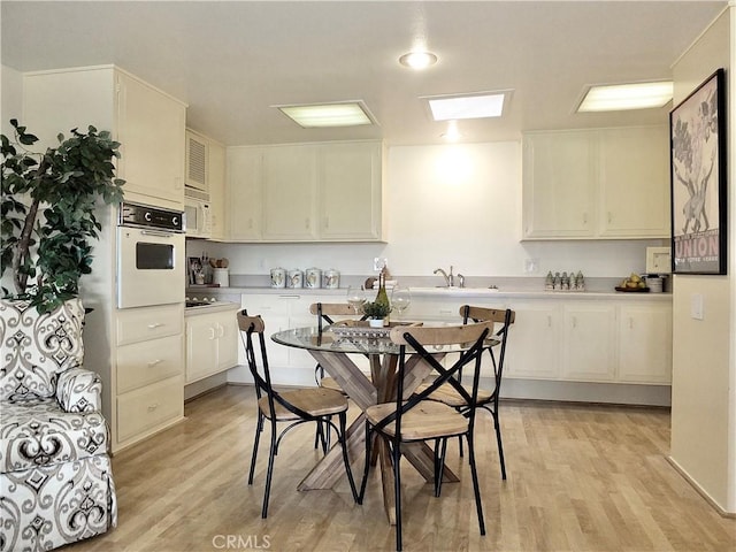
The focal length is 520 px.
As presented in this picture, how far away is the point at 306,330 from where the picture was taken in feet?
9.54

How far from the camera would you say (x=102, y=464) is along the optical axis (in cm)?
214

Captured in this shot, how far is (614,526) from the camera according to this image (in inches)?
88.9

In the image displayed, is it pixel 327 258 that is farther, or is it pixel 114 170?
pixel 327 258

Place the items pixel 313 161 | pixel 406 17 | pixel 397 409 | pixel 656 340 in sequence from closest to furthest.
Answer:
1. pixel 397 409
2. pixel 406 17
3. pixel 656 340
4. pixel 313 161

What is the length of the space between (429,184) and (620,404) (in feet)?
8.45

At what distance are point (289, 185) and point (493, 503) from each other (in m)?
3.47

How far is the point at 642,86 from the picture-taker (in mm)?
3414

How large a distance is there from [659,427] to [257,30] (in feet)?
12.1

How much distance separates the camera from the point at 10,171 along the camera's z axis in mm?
2949

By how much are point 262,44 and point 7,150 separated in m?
1.46

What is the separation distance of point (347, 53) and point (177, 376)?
2449 mm

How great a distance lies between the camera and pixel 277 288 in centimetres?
520

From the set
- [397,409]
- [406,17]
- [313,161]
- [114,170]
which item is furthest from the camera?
[313,161]

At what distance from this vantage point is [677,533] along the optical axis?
2.20 meters

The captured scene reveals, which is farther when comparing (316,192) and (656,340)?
(316,192)

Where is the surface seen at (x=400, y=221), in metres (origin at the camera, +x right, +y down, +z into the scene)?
(0.33, -0.54, 5.17)

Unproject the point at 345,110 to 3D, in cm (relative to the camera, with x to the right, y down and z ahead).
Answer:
(-17, -125, 396)

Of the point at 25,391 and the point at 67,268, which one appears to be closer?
the point at 25,391

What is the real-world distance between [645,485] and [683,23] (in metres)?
2.32

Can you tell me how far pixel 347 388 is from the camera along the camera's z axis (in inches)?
102

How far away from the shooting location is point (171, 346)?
11.9 feet

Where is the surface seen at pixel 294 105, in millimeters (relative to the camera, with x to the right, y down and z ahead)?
(-531, -1241, 3785)
